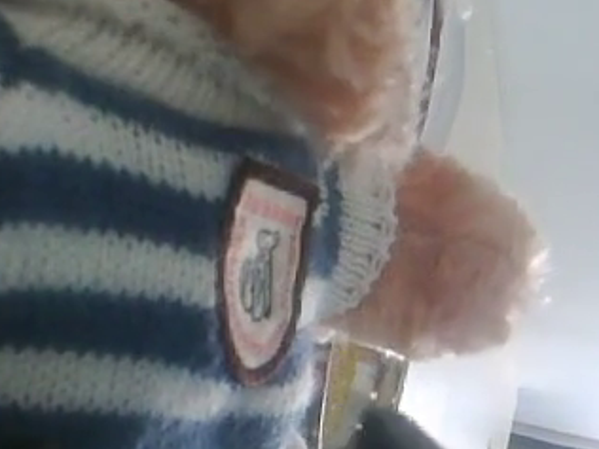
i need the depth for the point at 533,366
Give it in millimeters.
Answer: Around 2178 mm.
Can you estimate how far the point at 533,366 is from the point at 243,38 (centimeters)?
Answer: roughly 214.2 cm
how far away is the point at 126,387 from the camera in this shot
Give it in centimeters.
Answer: I'd estimate 13.2 cm.
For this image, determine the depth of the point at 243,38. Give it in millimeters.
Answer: The point at 243,38 sits about 135 mm away.
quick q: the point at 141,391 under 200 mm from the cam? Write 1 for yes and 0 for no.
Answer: 1
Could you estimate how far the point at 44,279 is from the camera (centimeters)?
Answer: Estimated at 12.1 cm.
